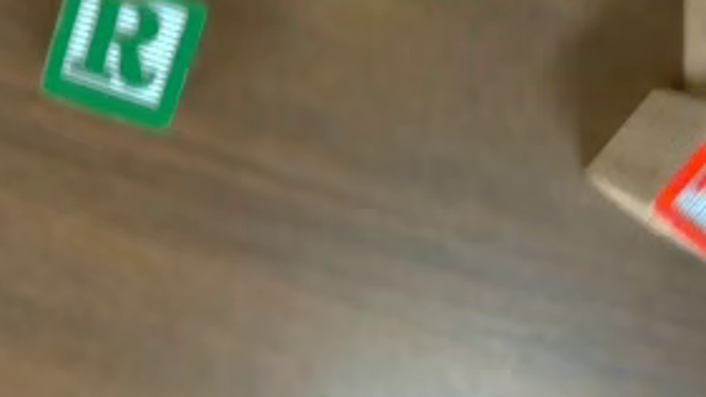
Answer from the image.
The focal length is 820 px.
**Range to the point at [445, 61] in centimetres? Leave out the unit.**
22.2

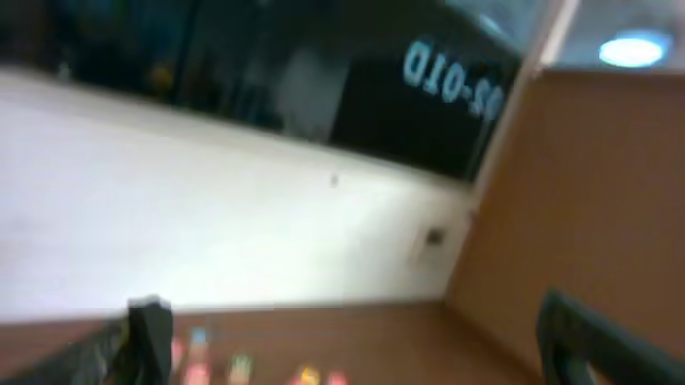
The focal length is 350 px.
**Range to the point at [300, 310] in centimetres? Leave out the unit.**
84.9

